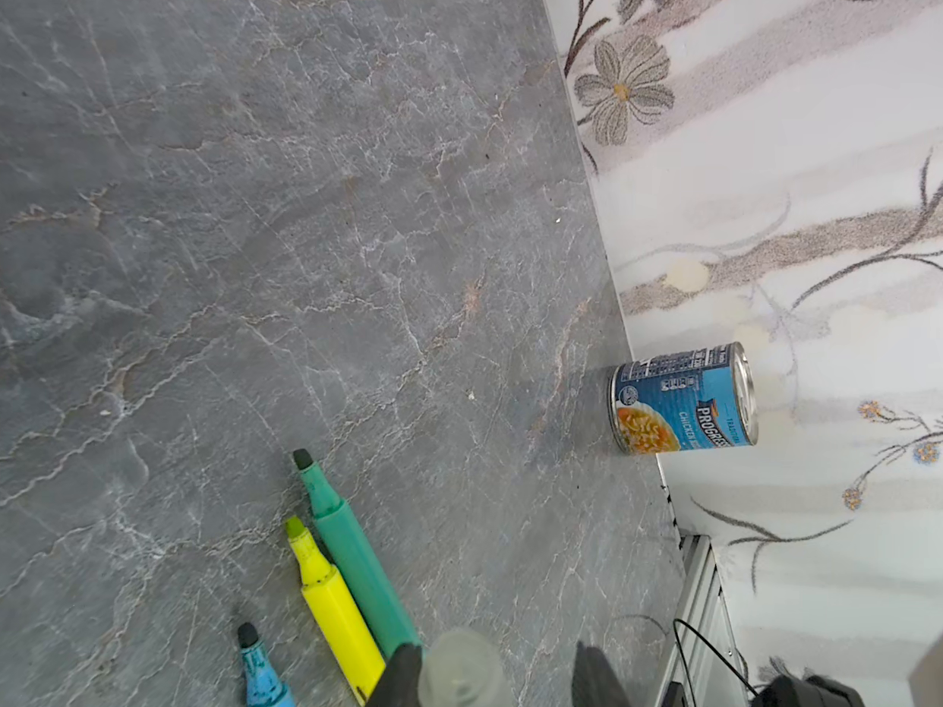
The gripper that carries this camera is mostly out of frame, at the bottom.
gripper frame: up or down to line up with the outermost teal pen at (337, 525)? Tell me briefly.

Shift down.

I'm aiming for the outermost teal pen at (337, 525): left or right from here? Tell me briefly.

Looks like left.

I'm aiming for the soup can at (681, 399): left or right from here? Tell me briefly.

Looks like right.

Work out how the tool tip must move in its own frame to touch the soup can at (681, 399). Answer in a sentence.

It's 15.4 cm to the right, 11.9 cm down and 31.1 cm forward.

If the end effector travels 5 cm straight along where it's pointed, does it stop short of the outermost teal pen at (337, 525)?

Yes.

